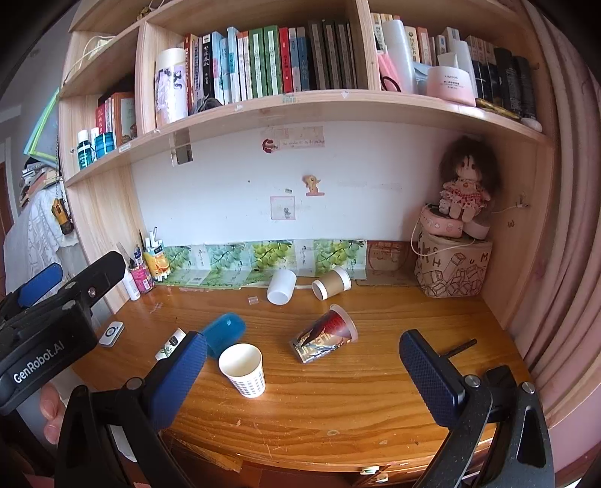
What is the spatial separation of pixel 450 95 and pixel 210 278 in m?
0.78

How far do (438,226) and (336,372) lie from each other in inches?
16.22

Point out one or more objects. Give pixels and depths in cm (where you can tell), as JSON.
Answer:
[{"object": "white leaf-print cup", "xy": [169, 347]}, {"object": "printed basket", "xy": [453, 270], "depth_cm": 50.4}]

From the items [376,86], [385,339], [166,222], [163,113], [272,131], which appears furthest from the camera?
[166,222]

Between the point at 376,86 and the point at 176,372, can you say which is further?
the point at 376,86

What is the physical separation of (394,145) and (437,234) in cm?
25.4

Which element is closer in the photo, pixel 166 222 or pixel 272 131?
pixel 272 131

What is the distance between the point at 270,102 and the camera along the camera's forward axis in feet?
0.84

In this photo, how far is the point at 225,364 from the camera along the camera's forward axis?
1.132 ft

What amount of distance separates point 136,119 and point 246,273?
0.56 meters

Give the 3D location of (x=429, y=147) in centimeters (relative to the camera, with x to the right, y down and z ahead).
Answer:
(33.3, -31.2, 49.4)

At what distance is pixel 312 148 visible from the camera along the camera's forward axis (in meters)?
0.55

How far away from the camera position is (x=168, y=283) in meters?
0.72

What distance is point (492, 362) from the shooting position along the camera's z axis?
0.34 m

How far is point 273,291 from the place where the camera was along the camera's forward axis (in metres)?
0.57

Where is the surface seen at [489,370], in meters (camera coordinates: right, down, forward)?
(0.369, 0.211, 0.314)

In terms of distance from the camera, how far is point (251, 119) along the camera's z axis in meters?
0.36

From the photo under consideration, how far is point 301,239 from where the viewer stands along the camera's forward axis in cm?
68.1
